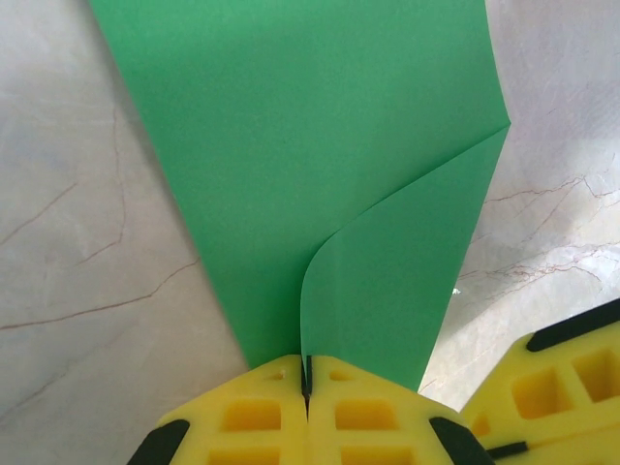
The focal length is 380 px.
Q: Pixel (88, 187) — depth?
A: 0.064 meters
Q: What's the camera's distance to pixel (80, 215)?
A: 0.064 meters
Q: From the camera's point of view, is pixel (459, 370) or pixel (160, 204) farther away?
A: pixel (459, 370)
